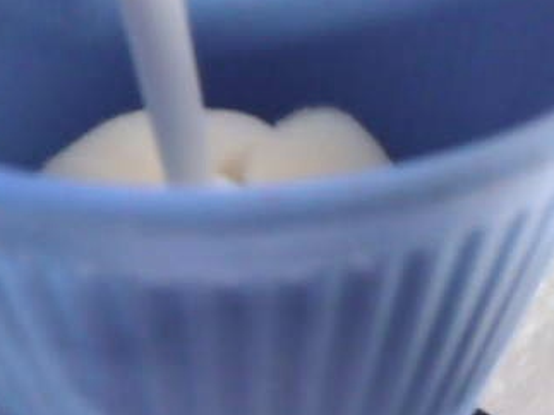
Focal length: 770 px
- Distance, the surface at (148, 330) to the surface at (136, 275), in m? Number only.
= 0.006
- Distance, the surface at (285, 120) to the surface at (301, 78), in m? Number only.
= 0.007
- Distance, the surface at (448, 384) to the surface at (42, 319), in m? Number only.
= 0.040
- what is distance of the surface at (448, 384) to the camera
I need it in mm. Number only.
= 77
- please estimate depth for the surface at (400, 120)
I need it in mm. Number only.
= 118
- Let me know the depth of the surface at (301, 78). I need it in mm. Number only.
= 124
